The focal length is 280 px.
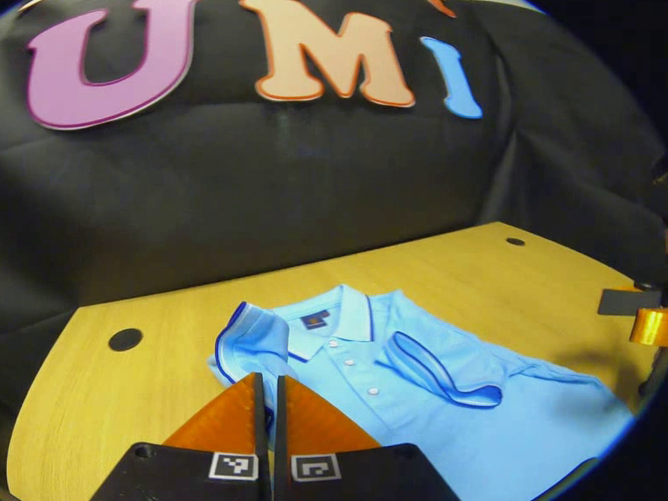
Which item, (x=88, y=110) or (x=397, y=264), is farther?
(x=397, y=264)

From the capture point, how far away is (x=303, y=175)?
0.441 metres

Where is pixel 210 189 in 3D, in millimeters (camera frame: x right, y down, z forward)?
(-181, -107, 382)

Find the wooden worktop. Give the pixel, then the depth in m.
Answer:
[125,391], 0.186 m

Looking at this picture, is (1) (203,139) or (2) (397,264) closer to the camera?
(1) (203,139)

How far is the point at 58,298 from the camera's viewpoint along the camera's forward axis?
297 millimetres

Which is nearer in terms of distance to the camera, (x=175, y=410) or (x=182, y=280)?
(x=175, y=410)

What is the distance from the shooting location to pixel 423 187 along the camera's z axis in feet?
1.825

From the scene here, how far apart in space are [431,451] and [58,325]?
589mm

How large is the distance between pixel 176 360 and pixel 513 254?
636mm

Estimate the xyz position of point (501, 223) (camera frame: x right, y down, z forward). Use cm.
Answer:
(49.3, -9.6, 70.5)

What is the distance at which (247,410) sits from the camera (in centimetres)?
9.1

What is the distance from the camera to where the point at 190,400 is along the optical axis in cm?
19.7

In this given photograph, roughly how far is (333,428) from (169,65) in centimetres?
48.7

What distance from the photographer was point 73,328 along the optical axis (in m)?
0.267

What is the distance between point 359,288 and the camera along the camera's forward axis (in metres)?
0.422

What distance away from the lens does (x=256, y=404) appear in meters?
0.097

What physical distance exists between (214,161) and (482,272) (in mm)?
482
